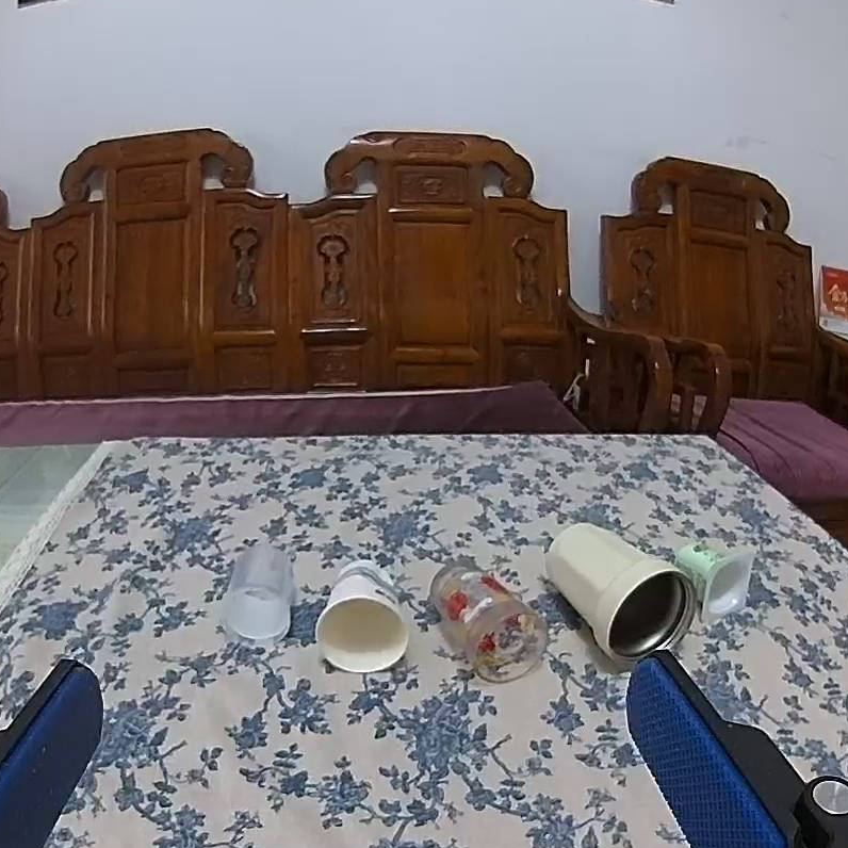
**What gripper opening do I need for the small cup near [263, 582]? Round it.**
6 centimeters

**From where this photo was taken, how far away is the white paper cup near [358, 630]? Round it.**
50 centimeters

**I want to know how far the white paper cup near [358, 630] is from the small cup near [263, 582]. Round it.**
11 centimeters

